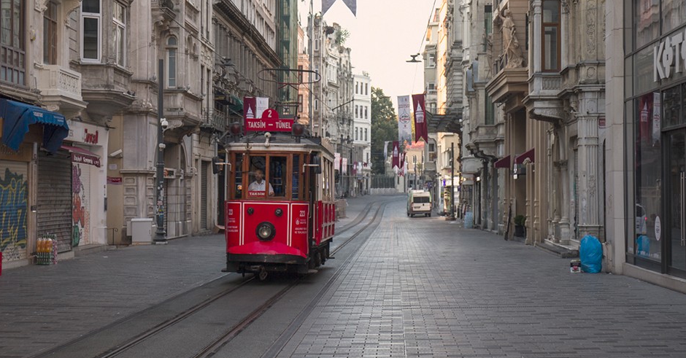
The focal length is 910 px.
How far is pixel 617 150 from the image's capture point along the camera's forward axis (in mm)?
20637

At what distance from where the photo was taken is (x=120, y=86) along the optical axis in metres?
29.5

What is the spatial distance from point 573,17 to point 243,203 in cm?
1416

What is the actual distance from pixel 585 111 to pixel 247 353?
739 inches

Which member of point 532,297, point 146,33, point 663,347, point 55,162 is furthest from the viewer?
point 146,33

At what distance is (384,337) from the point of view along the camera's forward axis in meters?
11.6

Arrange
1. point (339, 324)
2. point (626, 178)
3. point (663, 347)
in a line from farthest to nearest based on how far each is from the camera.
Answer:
1. point (626, 178)
2. point (339, 324)
3. point (663, 347)

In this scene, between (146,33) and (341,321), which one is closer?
(341,321)

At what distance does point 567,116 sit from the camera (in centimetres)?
2923

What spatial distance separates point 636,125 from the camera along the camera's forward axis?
19828 mm

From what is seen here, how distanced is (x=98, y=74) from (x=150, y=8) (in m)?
8.12

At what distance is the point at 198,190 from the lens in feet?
147

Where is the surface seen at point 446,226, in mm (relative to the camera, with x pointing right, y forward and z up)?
(6765, 59787, -3089)

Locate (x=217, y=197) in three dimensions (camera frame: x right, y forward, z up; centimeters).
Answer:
(-690, 4998, -104)

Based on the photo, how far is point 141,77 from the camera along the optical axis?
34.7 metres

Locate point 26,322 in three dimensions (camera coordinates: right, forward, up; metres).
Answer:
(-4.41, 12.62, -2.00)

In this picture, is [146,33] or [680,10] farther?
[146,33]

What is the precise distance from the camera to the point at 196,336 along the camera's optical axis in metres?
11.8

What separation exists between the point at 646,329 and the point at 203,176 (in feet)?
120

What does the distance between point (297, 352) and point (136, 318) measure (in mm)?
4058

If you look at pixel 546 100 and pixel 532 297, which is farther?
pixel 546 100

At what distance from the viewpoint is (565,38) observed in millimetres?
28831

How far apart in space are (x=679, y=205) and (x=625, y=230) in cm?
358
